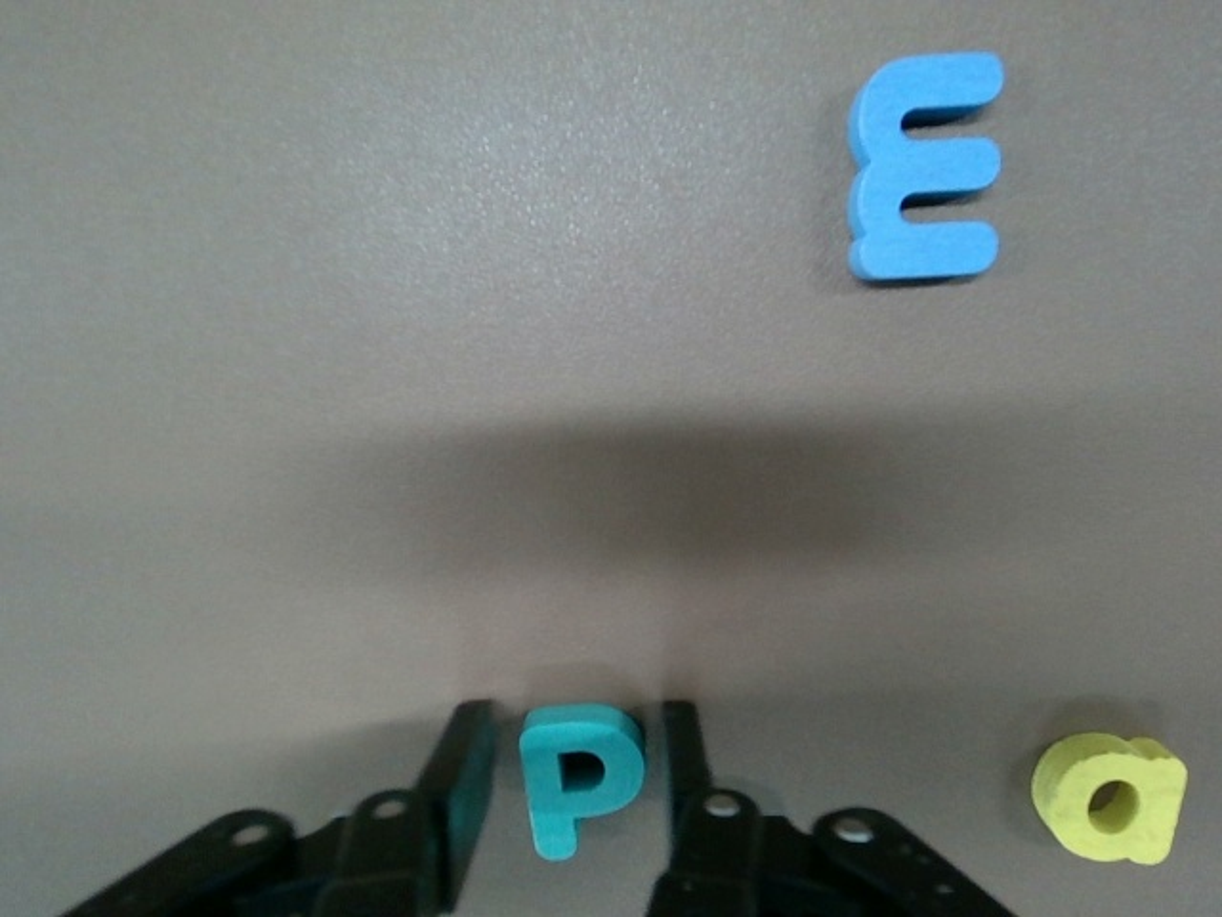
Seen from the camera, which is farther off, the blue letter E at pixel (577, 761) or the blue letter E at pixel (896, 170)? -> the blue letter E at pixel (577, 761)
